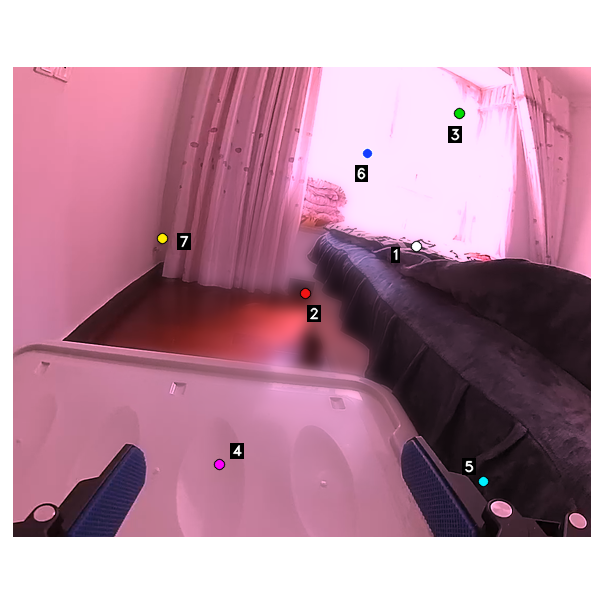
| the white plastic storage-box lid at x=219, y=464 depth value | 29.1 centimetres |
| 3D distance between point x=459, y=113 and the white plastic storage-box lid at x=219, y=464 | 332.3 centimetres |
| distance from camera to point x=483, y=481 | 25.4 centimetres |
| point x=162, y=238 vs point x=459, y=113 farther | point x=459, y=113 |
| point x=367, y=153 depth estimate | 230.9 centimetres |
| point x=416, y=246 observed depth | 92.3 centimetres |
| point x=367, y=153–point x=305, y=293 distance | 125.1 centimetres |
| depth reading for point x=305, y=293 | 218.0 centimetres |
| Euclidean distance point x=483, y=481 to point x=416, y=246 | 77.2 centimetres |
